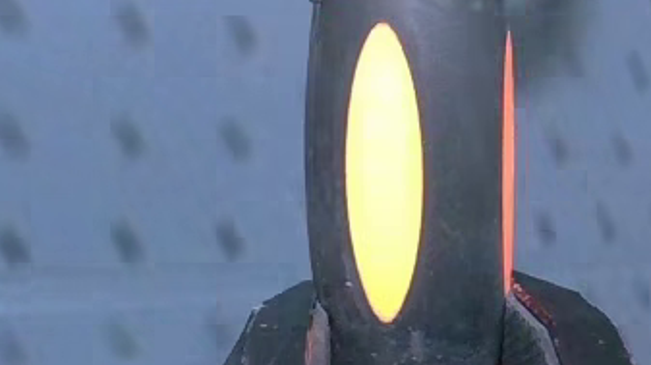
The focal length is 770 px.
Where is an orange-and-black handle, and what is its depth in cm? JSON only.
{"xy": [410, 145], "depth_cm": 8.4}
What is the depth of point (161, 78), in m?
0.175
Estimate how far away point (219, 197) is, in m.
0.188
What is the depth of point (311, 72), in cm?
9.3
